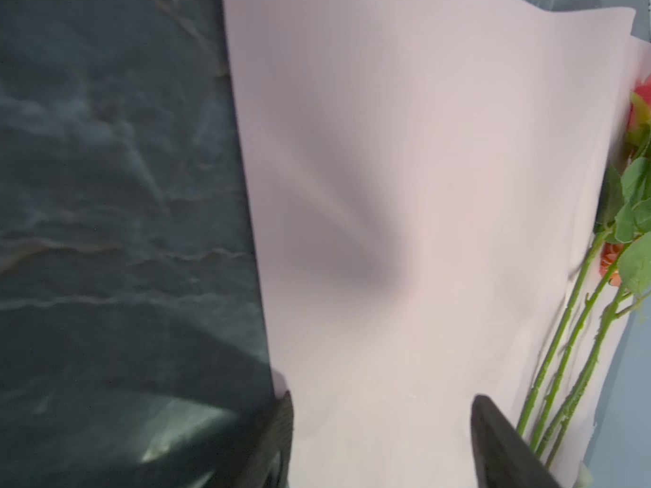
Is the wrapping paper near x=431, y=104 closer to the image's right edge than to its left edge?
Yes.

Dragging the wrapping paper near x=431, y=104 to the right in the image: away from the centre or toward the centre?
Away from the centre.

